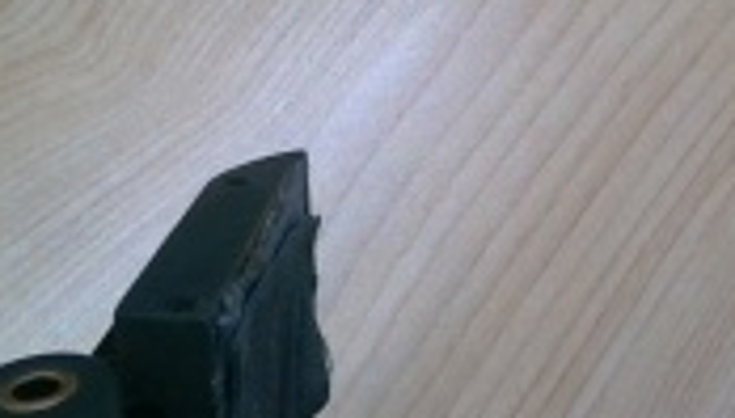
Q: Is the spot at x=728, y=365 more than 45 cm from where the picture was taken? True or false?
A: False
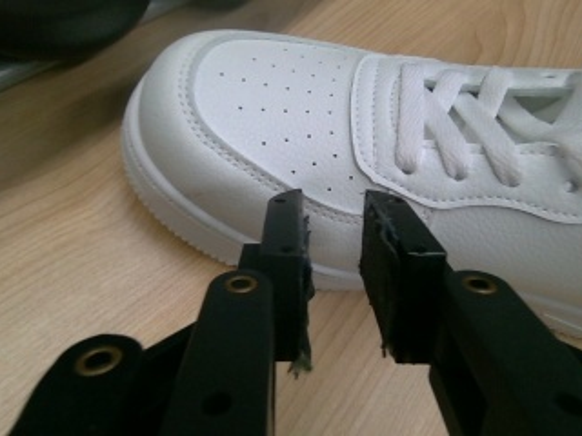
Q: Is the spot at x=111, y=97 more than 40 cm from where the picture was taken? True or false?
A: False
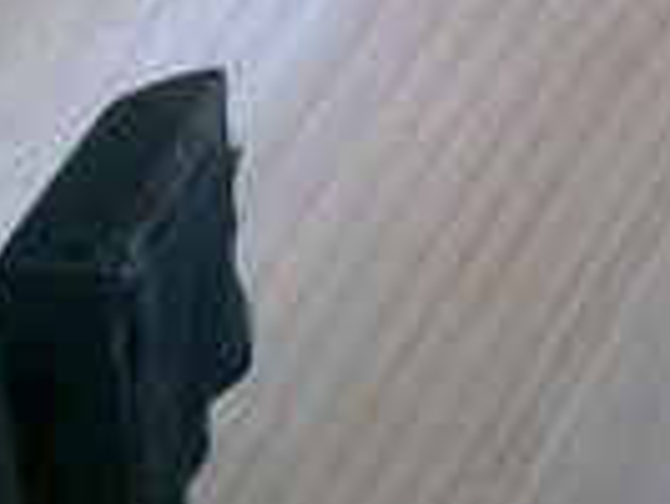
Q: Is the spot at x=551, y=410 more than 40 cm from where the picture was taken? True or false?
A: False
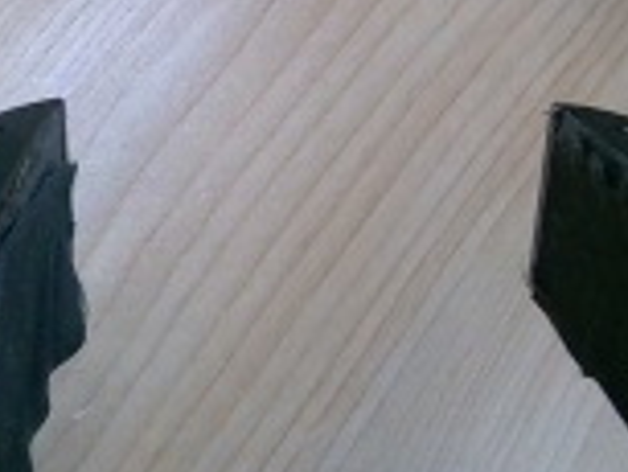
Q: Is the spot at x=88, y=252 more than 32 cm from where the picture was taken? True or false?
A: False
